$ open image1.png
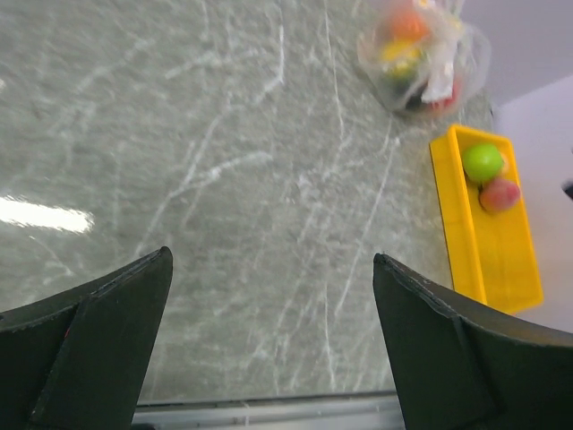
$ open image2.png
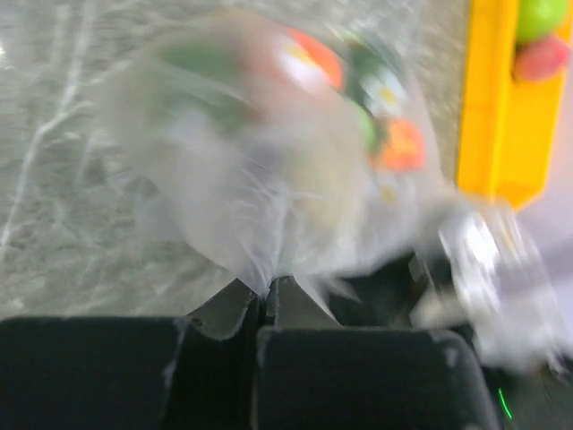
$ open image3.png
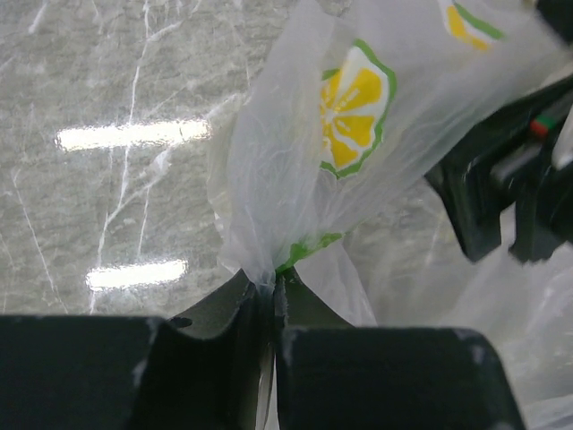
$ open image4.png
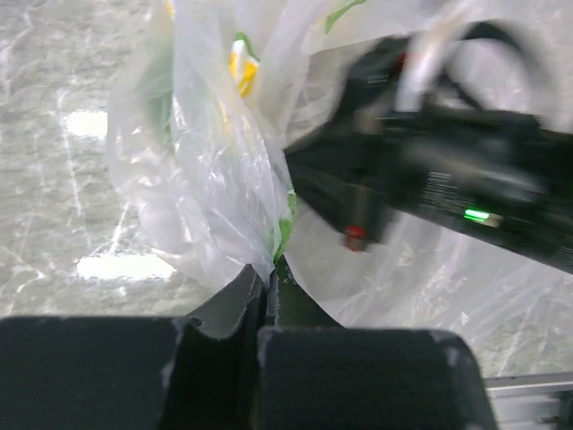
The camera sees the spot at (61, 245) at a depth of 11.1 inches.
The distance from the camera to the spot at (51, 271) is 11.2 inches.
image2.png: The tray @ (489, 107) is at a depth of 19.2 inches.
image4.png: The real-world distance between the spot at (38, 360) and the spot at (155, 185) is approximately 10.6 inches.
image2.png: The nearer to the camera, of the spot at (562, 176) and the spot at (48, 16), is the spot at (48, 16).
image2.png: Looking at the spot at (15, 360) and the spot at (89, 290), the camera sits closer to the spot at (15, 360).
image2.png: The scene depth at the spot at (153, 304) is 11.5 inches.
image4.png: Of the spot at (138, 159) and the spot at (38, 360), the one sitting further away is the spot at (138, 159).
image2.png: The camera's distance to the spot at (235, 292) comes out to 3.8 inches.
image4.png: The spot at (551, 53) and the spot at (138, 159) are 15.7 inches apart.
